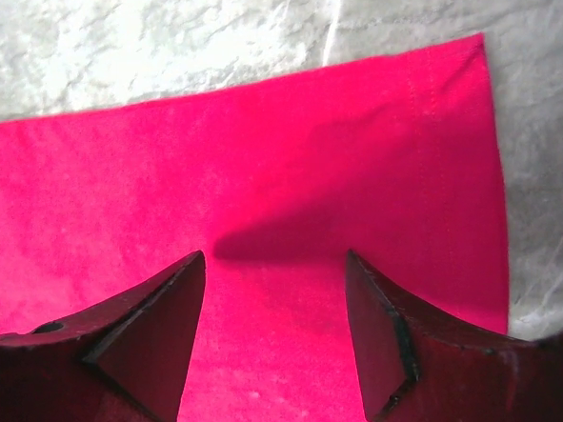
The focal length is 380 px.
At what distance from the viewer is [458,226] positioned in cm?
13.6

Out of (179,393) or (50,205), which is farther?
(50,205)

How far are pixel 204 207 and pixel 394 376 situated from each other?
103 millimetres

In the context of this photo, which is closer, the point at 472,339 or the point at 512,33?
the point at 472,339

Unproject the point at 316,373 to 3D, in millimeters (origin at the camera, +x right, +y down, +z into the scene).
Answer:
(16, 76, 172)

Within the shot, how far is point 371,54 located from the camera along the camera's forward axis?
124 millimetres

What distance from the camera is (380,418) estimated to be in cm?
9.1

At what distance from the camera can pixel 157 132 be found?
15.0 centimetres

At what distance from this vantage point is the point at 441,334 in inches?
2.71

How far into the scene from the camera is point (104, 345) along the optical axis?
7.0cm

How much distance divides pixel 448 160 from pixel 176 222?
0.110 m

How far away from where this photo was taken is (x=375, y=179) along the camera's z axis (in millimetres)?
137

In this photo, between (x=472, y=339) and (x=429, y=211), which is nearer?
(x=472, y=339)

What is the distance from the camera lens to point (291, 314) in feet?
0.539

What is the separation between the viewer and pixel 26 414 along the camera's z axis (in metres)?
0.054

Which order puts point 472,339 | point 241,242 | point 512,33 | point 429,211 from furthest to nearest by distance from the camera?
point 241,242 → point 429,211 → point 512,33 → point 472,339

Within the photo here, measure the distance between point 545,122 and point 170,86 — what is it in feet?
0.432

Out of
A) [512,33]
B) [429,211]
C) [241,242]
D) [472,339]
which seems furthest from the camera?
[241,242]

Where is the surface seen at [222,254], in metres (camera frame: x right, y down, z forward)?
(-0.025, 0.019, 0.162)

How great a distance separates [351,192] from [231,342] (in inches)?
3.65

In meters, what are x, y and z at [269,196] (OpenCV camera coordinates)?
(-0.005, -0.006, 0.148)

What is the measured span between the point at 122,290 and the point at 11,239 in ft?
0.203

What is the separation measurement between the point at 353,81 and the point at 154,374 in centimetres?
10.8
